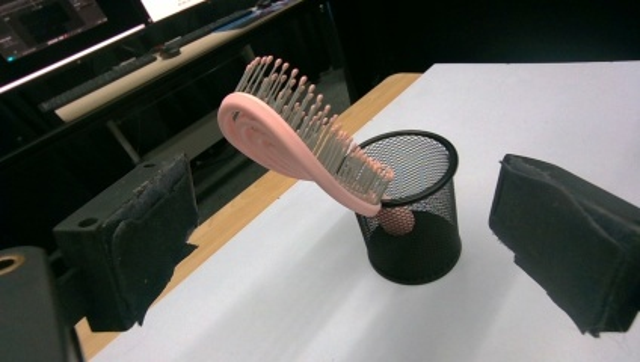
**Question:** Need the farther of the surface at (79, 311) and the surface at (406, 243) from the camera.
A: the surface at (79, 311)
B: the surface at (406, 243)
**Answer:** B

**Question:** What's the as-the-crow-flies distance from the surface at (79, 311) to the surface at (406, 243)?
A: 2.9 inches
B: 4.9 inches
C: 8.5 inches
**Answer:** C

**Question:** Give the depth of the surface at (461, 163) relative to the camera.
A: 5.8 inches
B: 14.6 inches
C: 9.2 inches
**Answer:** B

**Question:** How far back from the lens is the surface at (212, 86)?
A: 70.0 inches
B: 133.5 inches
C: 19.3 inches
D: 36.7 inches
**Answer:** A

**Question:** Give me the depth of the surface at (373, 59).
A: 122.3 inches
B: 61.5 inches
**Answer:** B

